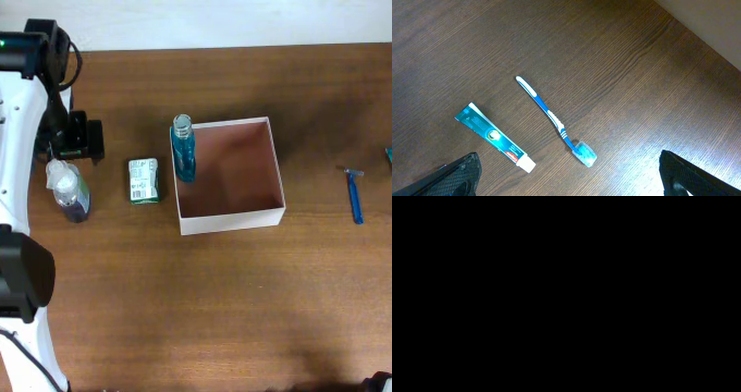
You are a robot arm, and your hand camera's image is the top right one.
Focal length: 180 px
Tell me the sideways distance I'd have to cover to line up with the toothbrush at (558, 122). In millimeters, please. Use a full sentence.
Laterally, the toothbrush at (558, 122) lies away from the gripper tips by 11 mm left.

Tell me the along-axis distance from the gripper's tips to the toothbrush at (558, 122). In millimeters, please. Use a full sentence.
The forward offset of the toothbrush at (558, 122) from the gripper's fingertips along the gripper's pointing direction is 170 mm.

